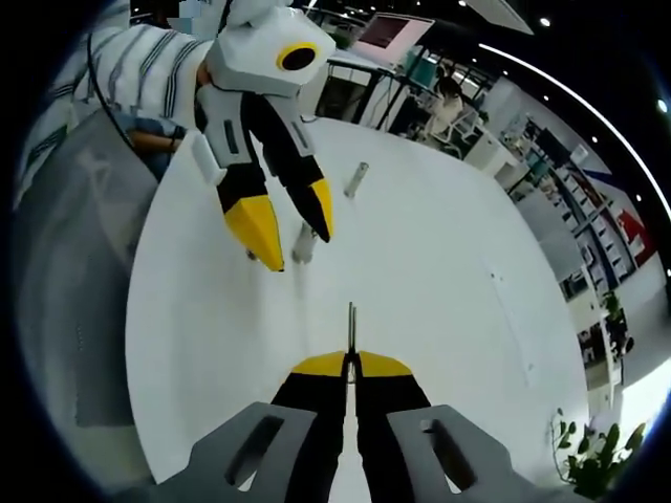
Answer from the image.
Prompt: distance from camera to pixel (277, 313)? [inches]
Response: 8.2 inches

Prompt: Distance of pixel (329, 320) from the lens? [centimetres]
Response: 22.5 centimetres

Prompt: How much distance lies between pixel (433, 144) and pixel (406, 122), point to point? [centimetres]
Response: 91.0 centimetres

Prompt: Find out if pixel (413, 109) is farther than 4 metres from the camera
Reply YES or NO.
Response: NO

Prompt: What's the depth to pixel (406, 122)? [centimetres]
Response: 197.0 centimetres

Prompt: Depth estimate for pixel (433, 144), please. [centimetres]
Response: 265.0 centimetres

